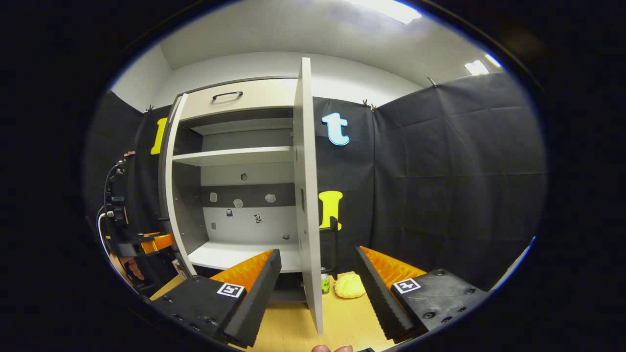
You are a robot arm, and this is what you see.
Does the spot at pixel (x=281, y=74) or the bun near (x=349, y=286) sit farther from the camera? The spot at pixel (x=281, y=74), it's more distant.
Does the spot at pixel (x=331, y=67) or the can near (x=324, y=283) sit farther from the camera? The spot at pixel (x=331, y=67), it's more distant.
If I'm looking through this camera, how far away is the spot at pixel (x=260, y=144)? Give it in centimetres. Looks like 71.4 centimetres.
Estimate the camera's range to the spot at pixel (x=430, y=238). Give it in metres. 0.688 metres, roughly.
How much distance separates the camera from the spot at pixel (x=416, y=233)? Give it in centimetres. 78.2 centimetres.
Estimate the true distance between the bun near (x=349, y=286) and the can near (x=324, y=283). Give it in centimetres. 11.6 centimetres
